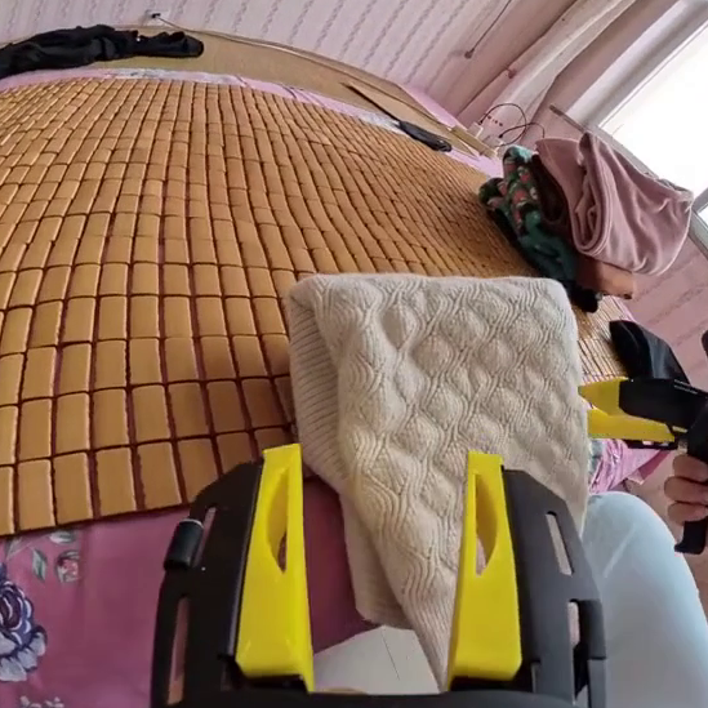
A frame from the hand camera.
Checking: how far is the spot at <553, 212> from my camera right now (cm)?
Answer:
63.6 cm
Checking: how far is the spot at <470, 344> from my camera right now (cm)?
Answer:
24.1 cm
Checking: how far is the spot at <276, 128> from my camera right now (cm)?
Answer:
61.1 cm
